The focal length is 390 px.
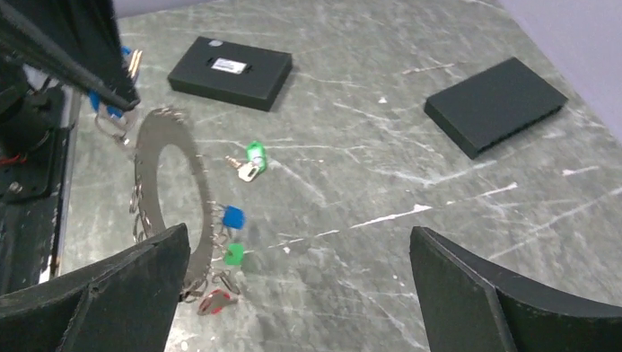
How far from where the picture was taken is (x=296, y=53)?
2.052 feet

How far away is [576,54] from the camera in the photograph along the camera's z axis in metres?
0.541

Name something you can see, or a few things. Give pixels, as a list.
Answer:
- keyring (147, 176)

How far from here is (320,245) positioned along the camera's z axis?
17.27 inches

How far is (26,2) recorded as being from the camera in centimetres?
17.1

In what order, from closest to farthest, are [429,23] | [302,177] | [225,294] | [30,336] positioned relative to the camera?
[30,336], [225,294], [302,177], [429,23]

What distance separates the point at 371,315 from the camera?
393 millimetres

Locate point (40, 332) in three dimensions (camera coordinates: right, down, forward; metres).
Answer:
(-0.048, 0.028, 0.068)

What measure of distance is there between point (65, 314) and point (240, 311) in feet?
1.137

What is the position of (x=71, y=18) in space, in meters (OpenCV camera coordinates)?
(-0.114, -0.075, 0.187)

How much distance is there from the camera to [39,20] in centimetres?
17.4

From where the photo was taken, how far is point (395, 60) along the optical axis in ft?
1.985

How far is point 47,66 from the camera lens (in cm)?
18.8

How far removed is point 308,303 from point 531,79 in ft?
1.402

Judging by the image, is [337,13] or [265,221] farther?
[337,13]

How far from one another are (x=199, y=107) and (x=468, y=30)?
44.7cm

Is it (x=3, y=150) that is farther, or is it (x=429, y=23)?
(x=429, y=23)

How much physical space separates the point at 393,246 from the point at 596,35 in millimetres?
390
